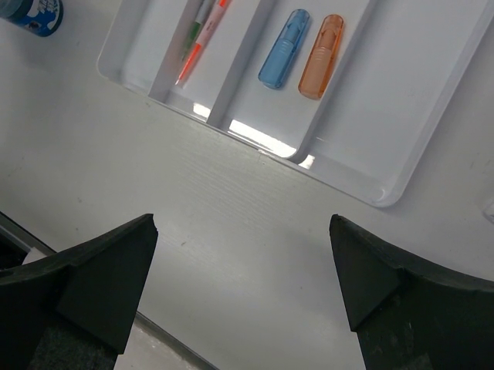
> Ignoring left-right and up-down, how far ahead of the fingers along the approach axis is the flat white tray at 401,92?
Close to 17.8 cm.
> What's the left-right separation from the fingertips to the blue capsule at 282,49?
My estimate is 3.4 cm to the right.
> How far must the fingertips go to be at the thin green pen at 191,35?
Distance is 28.6 cm.
> Please say if the orange capsule at 320,56 is on the left or right of the tool.
right
> How far left or right should I steer the arm to line up with the flat white tray at 401,92?
Around 15.0 cm to the right.
